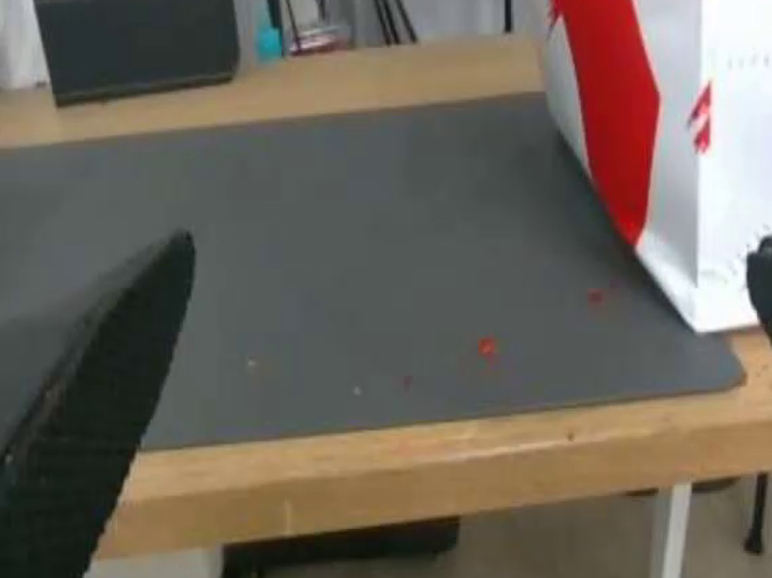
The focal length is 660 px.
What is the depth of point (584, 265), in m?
0.359
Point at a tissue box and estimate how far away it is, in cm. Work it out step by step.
Position in the image: (133, 34)
Opposite edges: (44, 46), (236, 19)
Apparent size = √((236 − 44)² + (46 − 19)²) = 194 px
Real size ≈ 21.0 cm
Depth = focal length × real size / apparent size = 660 × 21.0 / 194 = 71.4 cm
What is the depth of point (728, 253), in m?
0.288
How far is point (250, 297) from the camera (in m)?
0.360
